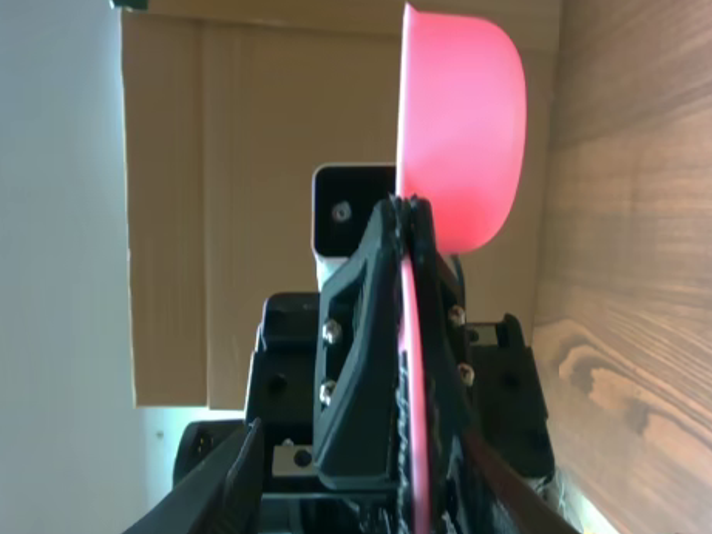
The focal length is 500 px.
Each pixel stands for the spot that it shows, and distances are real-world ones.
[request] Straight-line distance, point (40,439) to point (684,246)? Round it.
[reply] ~299 centimetres
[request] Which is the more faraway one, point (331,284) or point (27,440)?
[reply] point (27,440)
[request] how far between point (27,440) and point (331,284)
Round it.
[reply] ~308 centimetres
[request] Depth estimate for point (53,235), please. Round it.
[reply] ~237 centimetres
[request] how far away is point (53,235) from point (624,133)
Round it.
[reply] ~248 centimetres
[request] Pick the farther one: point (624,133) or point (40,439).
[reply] point (40,439)
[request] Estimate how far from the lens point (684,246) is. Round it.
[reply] ~54 centimetres
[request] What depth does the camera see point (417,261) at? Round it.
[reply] ~11 centimetres
